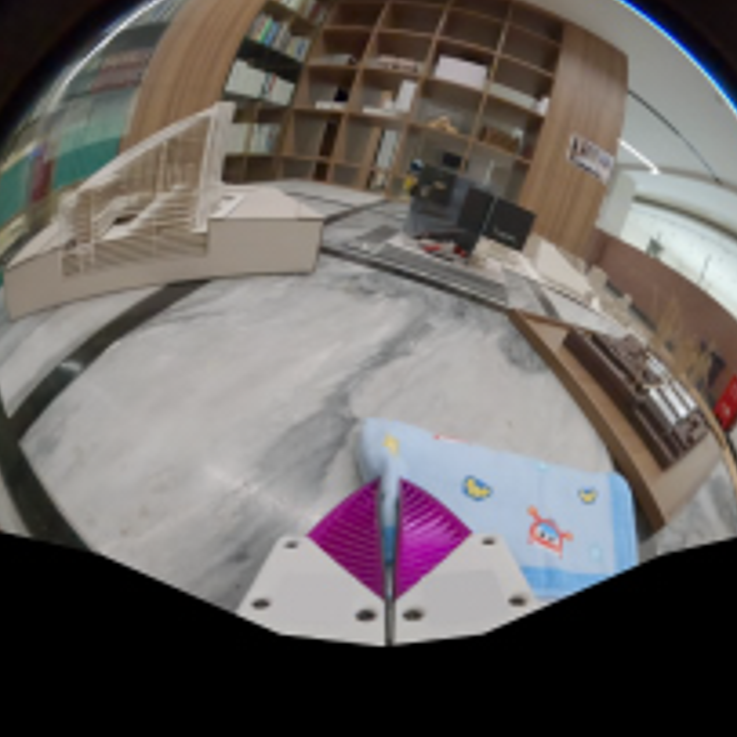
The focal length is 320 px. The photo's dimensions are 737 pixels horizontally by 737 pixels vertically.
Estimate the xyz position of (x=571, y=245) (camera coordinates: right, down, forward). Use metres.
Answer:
(1.753, -1.061, 2.182)

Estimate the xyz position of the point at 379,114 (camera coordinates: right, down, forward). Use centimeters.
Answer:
(6.5, -211.2, 201.1)

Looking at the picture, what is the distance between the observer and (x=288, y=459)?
0.692ft

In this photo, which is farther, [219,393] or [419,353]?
[419,353]

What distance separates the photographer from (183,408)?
21.8cm

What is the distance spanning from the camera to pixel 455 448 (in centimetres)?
23.0

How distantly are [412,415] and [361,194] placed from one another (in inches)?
59.30

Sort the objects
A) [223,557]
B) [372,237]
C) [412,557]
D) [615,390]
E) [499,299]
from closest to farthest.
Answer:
[412,557] → [223,557] → [615,390] → [499,299] → [372,237]

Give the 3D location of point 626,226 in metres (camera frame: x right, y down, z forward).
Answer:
(5.609, -3.062, 4.612)

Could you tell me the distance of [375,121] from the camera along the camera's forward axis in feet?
7.277

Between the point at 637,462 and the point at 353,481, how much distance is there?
12.40 inches

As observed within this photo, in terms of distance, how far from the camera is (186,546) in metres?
0.139

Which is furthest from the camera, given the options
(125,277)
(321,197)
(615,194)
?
(615,194)

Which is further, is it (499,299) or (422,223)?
(422,223)

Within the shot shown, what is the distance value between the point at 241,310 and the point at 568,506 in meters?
0.384

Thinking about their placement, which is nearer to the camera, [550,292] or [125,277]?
[125,277]

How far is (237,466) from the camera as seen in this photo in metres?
0.195

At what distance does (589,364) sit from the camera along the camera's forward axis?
41.5 centimetres

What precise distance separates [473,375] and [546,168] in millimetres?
2627

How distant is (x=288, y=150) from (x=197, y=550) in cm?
322.4

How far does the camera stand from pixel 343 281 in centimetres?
47.3

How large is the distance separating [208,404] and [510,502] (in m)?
0.239

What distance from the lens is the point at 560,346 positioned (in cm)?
46.7
